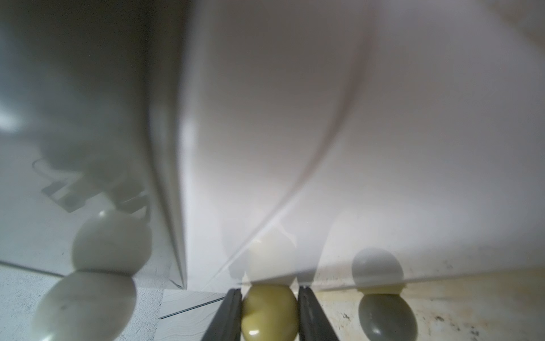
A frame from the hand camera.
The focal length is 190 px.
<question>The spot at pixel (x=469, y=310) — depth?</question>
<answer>about 98 millimeters</answer>
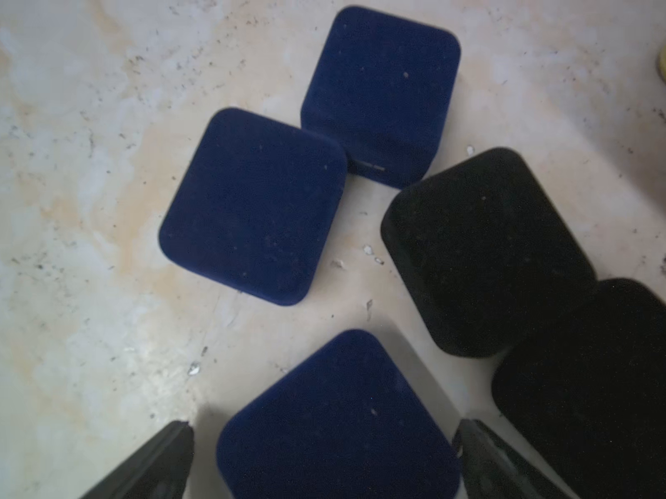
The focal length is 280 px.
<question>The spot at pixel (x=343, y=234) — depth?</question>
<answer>about 113 millimeters</answer>
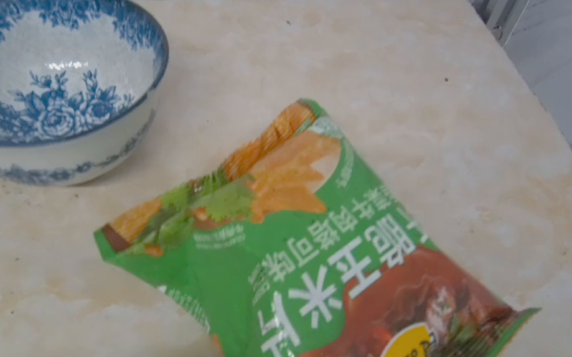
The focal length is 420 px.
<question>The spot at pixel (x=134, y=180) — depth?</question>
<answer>about 222 millimeters</answer>
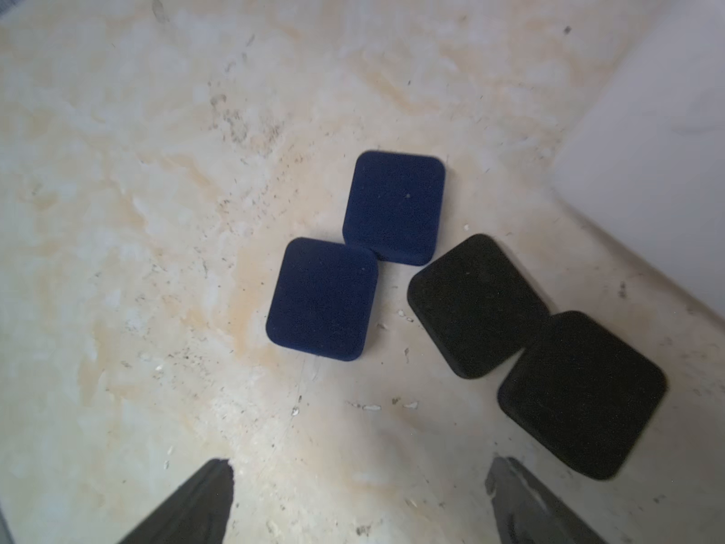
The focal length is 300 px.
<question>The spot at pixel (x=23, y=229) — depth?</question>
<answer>about 222 millimeters</answer>
